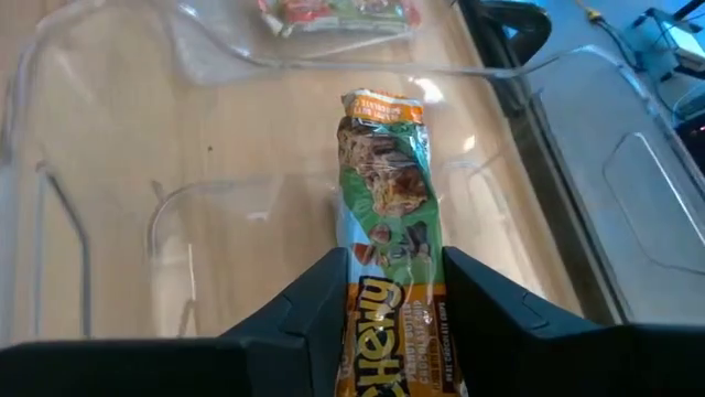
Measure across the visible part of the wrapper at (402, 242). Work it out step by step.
Real size ~ 2.7 cm
Edge pixels: (339, 242), (440, 242)
Size in the image = 440 - 339 = 101 px
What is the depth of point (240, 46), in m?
0.237
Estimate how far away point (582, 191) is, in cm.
29.1
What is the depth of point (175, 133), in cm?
19.8
